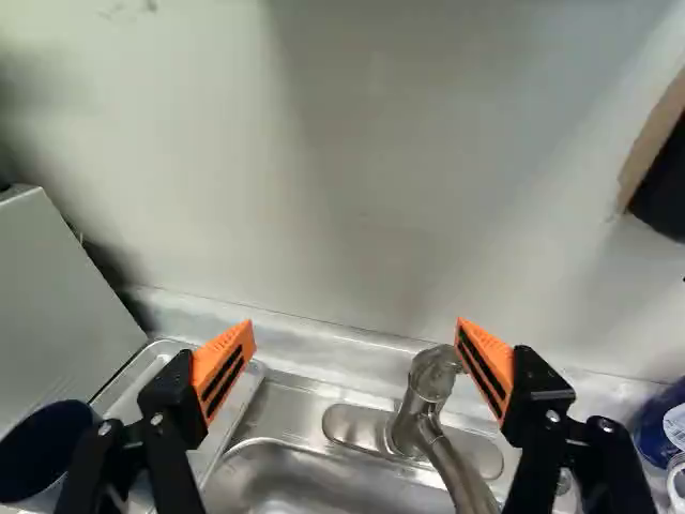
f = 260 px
Q1. does the camera sit more than 20 centimetres from pixel column 301, row 209
A1. Yep.

Q2. Roughly how far is the wall located at column 375, row 161 from pixel column 453, row 338 in the actual scene?
A2. 28.9 centimetres.

Q3. From the camera, how far is the faucet located at column 434, row 402?
A3. 27.4 centimetres.

